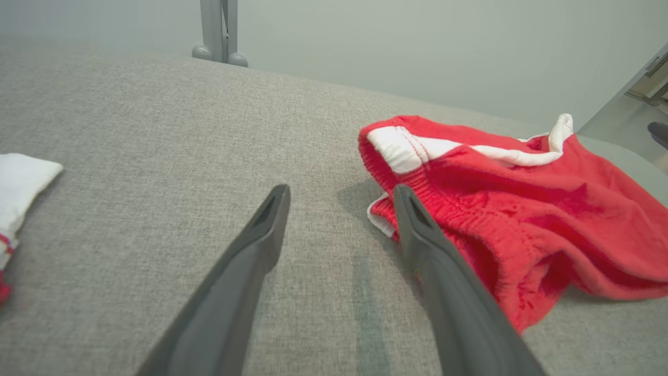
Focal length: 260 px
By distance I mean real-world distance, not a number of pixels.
[request] Please determine how far apart the spot at pixel column 504, row 289 and the spot at pixel column 393, row 350 are.
[reply] 5.1 centimetres
[request] What is the depth value of the spot at pixel column 384, row 210?
[reply] 13.4 centimetres
[request] How much distance lies between the spot at pixel column 468, row 98 and the spot at pixel column 195, row 353, point to point?
[reply] 69.6 centimetres
[request] From this vantage point, how far off is the spot at pixel column 321, row 96?
[reply] 24.8 centimetres
[request] I want to know how far the spot at pixel column 504, row 289 is from the camera.
[reply] 9.9 centimetres
[request] Distance of the spot at pixel column 468, row 98 from the lens?
[reply] 60.3 centimetres
[request] camera to the spot at pixel column 104, row 325 longer than camera to the spot at pixel column 195, row 353? Reply YES or NO.
[reply] YES
[request] How far away does the spot at pixel column 393, row 350 sit from the point where this was shot?
[reply] 11.1 centimetres
